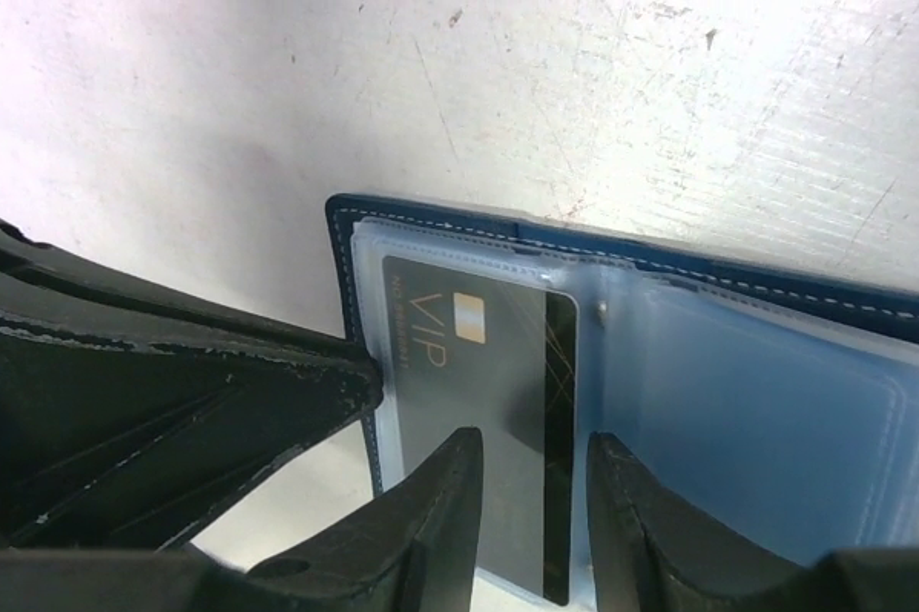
<question>Euclidean distance, fingertips → the navy-blue bifold card holder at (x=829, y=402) (centimeters)? Just the number.</question>
<answer>6.2</answer>
<question>does the black card fall within 1 cm of gripper tips
(yes/no)</question>
<answer>No</answer>
